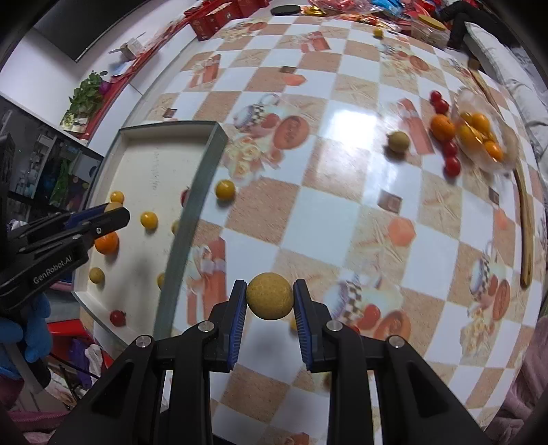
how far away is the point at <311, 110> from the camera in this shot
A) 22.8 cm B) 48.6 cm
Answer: A)
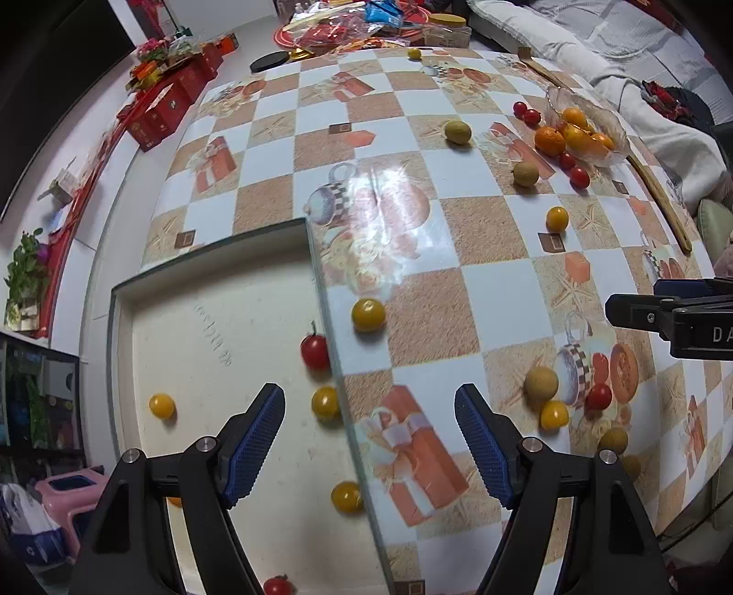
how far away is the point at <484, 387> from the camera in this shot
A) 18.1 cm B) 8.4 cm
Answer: A)
